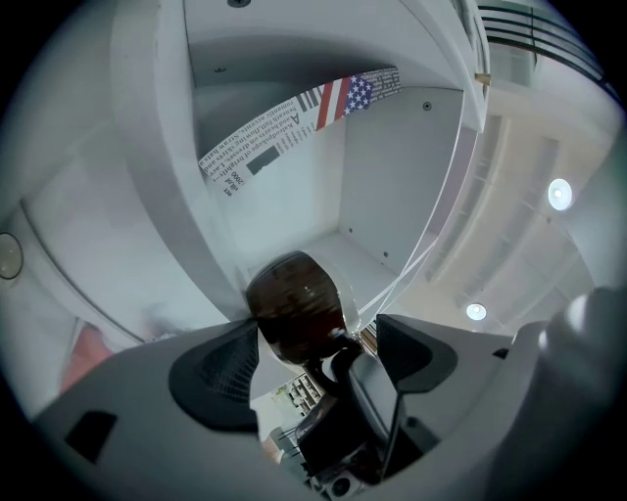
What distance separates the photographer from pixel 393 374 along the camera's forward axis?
84 mm

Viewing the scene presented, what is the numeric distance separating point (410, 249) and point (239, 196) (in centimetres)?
38.4

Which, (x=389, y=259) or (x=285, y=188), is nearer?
(x=285, y=188)

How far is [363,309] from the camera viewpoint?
0.988 feet

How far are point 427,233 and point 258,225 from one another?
605 millimetres

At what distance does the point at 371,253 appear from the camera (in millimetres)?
409

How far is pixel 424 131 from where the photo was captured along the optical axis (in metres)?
0.178

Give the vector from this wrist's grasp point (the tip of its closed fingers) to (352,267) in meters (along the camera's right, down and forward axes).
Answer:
(0.089, -0.004, 0.268)

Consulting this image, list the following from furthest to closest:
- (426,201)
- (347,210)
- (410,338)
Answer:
(347,210)
(426,201)
(410,338)

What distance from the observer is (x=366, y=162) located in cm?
30.7

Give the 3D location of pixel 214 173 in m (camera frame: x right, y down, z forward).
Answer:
(-0.077, -0.057, 0.092)

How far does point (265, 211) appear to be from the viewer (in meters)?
0.321

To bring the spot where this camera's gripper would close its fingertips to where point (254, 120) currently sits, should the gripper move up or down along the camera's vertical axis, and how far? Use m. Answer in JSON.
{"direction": "up", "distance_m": 0.152}

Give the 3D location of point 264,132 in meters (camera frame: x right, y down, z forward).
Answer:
(-0.041, -0.094, 0.097)

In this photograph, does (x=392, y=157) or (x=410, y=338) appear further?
(x=392, y=157)

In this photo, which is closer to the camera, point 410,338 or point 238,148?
point 410,338

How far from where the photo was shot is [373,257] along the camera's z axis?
15.88 inches

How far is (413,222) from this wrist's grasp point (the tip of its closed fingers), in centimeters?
27.9

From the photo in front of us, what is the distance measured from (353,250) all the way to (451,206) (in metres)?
0.411

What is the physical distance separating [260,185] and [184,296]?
348 mm

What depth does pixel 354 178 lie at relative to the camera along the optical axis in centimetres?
35.8

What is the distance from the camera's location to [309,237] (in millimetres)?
447

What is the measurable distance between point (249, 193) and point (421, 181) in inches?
13.24

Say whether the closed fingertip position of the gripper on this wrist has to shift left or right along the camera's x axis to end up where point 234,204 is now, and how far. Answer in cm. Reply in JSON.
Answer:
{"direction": "left", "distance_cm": 17.2}

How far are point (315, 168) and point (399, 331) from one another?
355 millimetres

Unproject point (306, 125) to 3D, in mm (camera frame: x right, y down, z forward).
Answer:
(-8, -113, 112)

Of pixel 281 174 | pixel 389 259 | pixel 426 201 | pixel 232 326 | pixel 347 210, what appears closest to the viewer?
pixel 232 326
